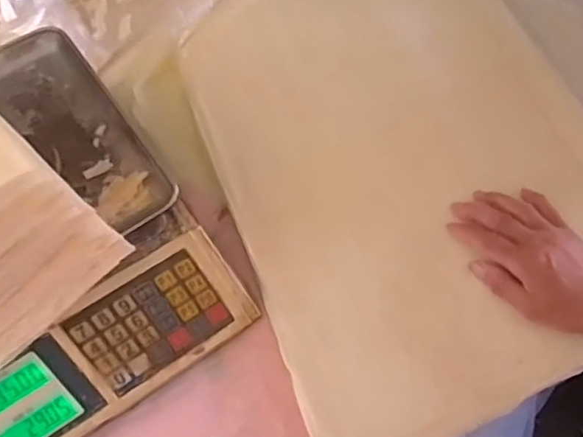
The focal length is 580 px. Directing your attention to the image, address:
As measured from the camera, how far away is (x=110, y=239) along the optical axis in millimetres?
453

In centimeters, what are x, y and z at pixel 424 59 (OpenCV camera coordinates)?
(13.4, -16.0, 56.5)

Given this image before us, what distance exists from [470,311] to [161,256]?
0.851 ft

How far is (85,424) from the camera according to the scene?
1.668ft

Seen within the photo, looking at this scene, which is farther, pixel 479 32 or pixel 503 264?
pixel 479 32

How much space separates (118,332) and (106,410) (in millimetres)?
67

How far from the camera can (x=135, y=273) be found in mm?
502

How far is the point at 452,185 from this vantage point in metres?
0.517

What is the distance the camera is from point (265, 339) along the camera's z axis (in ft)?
1.731

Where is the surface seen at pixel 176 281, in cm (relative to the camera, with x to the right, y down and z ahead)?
(-9.0, 5.2, 50.8)

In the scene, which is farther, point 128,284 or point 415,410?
point 128,284

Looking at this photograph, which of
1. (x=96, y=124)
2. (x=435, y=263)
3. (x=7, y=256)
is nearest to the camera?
(x=7, y=256)

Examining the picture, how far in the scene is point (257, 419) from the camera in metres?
0.497

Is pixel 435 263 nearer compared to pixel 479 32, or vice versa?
pixel 435 263

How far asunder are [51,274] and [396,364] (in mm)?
258

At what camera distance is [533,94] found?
53.2 cm

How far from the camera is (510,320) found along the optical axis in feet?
1.487

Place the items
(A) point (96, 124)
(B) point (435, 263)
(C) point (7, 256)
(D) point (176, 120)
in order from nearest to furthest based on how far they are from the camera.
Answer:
(C) point (7, 256) < (B) point (435, 263) < (A) point (96, 124) < (D) point (176, 120)

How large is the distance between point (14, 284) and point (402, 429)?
29.1 centimetres

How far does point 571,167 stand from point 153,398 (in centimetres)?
42.4

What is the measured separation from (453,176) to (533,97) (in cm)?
11.6

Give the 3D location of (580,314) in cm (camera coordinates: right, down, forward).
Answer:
(21.9, 7.3, 40.6)

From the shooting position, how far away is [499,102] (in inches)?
21.20
